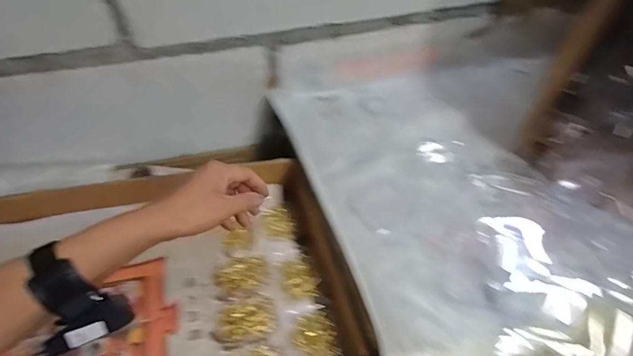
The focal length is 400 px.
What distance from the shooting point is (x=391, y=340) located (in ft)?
1.36

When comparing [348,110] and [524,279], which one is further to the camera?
[348,110]

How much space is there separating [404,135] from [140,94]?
0.41m

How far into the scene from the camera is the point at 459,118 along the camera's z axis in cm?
65.3

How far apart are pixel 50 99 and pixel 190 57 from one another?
207 mm

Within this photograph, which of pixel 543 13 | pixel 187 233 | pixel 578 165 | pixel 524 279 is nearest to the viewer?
pixel 187 233

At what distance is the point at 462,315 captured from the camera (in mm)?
432

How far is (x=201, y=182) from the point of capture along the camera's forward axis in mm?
399

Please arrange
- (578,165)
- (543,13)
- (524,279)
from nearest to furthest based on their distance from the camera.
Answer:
1. (524,279)
2. (578,165)
3. (543,13)

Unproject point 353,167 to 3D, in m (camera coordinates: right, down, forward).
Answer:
(0.053, -0.014, 0.583)

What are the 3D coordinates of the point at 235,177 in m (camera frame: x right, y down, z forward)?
(-0.085, 0.000, 0.425)

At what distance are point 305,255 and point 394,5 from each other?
0.41 meters

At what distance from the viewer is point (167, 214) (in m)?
0.37

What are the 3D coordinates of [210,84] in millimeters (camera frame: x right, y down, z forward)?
(-167, -147, 643)

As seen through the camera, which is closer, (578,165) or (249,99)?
(578,165)

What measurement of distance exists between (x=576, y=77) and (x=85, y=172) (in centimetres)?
74.4

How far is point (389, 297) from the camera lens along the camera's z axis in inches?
17.74

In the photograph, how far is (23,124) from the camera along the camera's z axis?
0.60 meters

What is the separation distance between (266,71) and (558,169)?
1.490 ft

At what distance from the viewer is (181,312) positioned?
0.51 metres

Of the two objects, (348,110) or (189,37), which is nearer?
(189,37)

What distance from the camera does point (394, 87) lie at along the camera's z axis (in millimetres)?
703

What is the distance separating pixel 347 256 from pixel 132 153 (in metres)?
0.43
